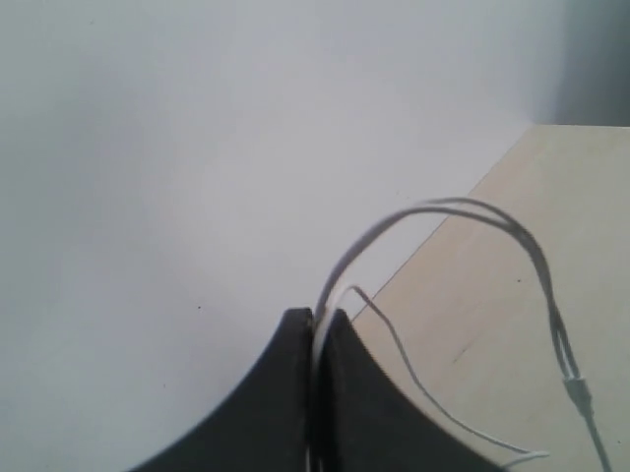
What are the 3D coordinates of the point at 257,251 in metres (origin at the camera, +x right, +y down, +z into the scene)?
(-0.054, 0.037, 0.474)

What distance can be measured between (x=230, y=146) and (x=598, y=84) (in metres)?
0.84

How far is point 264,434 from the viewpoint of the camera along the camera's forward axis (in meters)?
0.07

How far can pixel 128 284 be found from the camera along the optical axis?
394mm

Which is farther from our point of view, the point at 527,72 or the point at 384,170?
the point at 527,72

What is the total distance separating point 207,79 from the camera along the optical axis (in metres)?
0.40

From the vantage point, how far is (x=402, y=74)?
568 mm

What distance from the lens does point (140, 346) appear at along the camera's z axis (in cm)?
41.2

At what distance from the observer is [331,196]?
526 millimetres

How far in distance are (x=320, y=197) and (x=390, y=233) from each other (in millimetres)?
134

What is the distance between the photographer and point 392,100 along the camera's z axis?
0.56 m

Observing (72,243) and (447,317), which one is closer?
(72,243)

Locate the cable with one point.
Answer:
[472,210]

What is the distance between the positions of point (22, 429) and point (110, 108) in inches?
9.75

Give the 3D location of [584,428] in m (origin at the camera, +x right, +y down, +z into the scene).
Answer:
(0.221, 0.175, 0.399)

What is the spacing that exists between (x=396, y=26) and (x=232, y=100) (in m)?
0.23

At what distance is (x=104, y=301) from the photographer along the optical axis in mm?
385

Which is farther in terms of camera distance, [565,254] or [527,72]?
[527,72]
